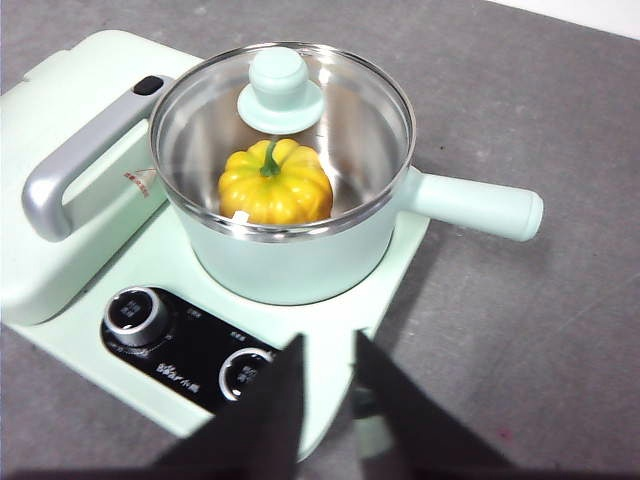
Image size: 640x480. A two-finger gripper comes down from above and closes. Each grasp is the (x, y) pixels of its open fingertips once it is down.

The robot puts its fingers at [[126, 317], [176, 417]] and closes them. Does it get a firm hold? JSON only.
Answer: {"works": false, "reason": "finger_hits_object"}

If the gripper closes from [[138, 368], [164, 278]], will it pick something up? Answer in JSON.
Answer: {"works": false, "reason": "blocked"}

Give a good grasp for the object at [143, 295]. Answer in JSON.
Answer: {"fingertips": [[121, 277], [161, 370]]}

